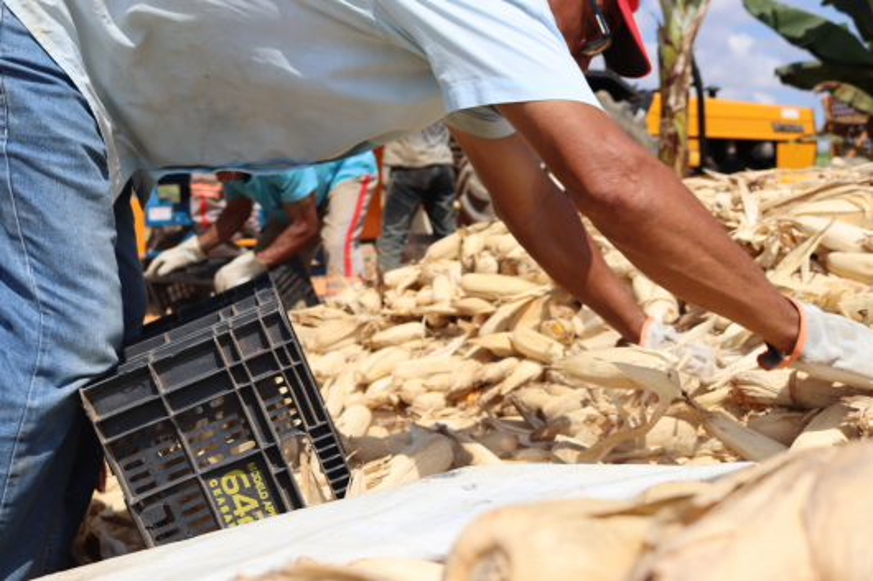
Let me know the depth of the dried corn husk seen at (788, 389). Answer in feet. Leave out the unit. 5.9
Please tell me the depth of the black plastic crate seen at (218, 420) as seen from the camera. Answer in feet. Leave out the unit. 5.2
The black plastic crate seen at (218, 420) — how wide is it in reality? Answer in feet. Leave out the unit. 1.3
